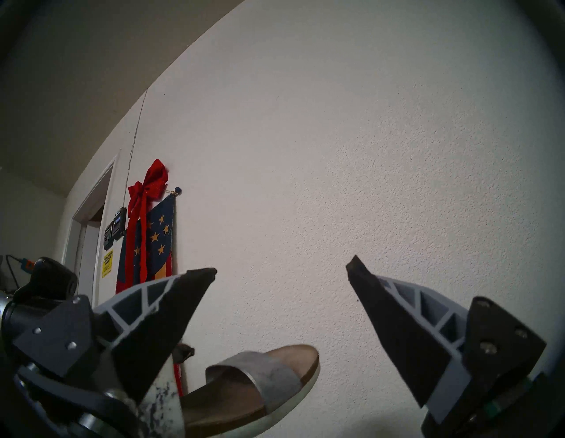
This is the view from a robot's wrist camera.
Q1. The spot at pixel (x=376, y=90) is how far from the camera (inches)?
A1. Approximately 17.4 inches.

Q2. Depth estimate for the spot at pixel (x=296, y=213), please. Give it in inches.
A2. It's roughly 17.4 inches from the lens.

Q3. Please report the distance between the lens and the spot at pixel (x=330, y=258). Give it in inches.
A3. Approximately 14.7 inches.

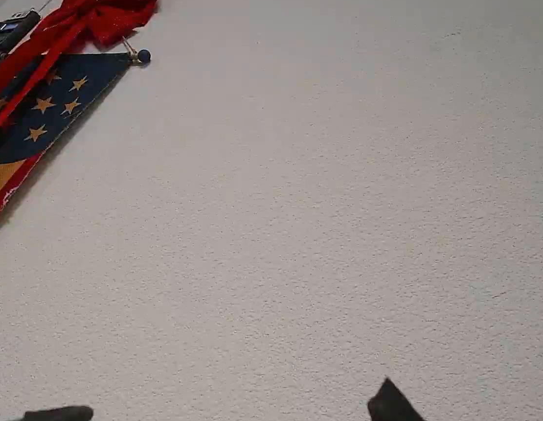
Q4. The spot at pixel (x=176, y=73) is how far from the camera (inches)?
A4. Approximately 27.6 inches.

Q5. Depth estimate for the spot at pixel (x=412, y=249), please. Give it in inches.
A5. It's roughly 16.7 inches from the lens.

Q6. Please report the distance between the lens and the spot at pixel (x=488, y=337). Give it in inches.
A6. Approximately 14.1 inches.

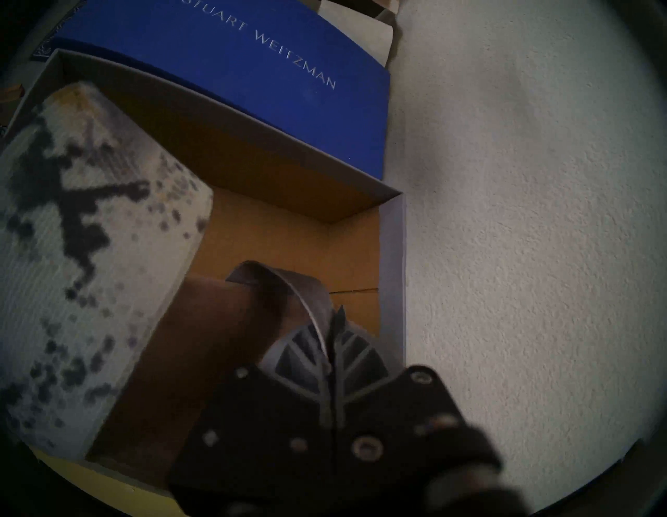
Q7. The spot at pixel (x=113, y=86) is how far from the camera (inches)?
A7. Approximately 4.8 inches.

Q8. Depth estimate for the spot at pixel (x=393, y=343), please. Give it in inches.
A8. It's roughly 8.0 inches from the lens.

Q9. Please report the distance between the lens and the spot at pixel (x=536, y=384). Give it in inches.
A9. Approximately 6.1 inches.

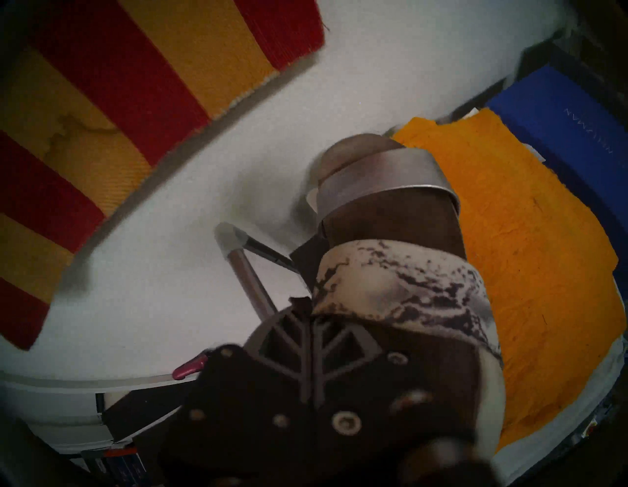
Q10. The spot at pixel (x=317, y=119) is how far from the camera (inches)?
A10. Approximately 8.5 inches.

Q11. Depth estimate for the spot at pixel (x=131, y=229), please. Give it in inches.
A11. It's roughly 7.5 inches from the lens.

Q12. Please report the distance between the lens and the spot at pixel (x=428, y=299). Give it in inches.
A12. Approximately 3.7 inches.

